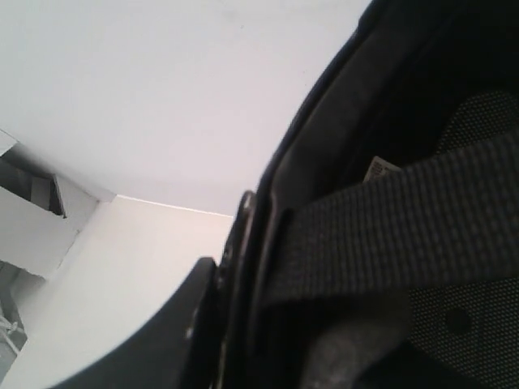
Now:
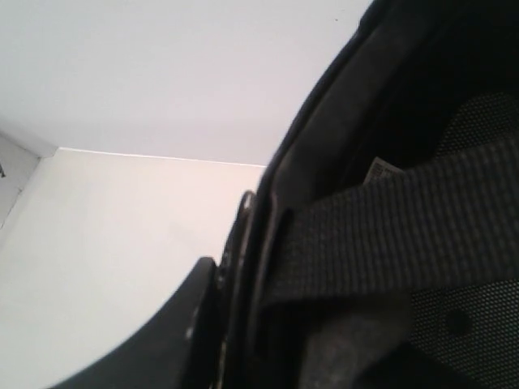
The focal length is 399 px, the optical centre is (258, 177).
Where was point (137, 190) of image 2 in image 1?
[186, 242]
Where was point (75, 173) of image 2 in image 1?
[130, 218]
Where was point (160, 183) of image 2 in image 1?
[209, 237]
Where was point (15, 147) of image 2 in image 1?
[77, 190]
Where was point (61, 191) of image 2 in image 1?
[115, 236]
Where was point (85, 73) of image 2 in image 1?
[146, 136]
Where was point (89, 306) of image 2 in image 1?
hidden
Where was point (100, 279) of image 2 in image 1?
hidden
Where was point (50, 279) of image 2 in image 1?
[99, 324]
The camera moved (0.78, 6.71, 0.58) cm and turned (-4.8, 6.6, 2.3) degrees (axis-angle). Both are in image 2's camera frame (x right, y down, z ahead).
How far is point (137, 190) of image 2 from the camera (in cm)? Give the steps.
Same point in image 1: (186, 242)
Lens distortion: small
With the camera's turn undone = (186, 242) rotated by (4.8, -6.6, -2.3) degrees = (140, 213)
Parallax in y = 213 - 190 = 23 px
Pixels from centre = 213 - 177 = 36 px
Depth = (focal length * move down - pixels from centre * move ahead) / parallax = (399 * 6.71 - 36 * 0.58) / 23 = (2677.29 - 20.88) / 23 = 2656.41 / 23 = 115.5 cm
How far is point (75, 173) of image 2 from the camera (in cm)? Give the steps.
Same point in image 1: (130, 218)
Lens distortion: small
With the camera's turn undone = (130, 218) rotated by (4.8, -6.6, -2.3) degrees = (79, 192)
Parallax in y = 192 - 173 = 19 px
Pixels from centre = 192 - 177 = 15 px
Depth = (focal length * move down - pixels from centre * move ahead) / parallax = (399 * 6.71 - 15 * 0.58) / 19 = (2677.29 - 8.7) / 19 = 2668.59 / 19 = 140.5 cm
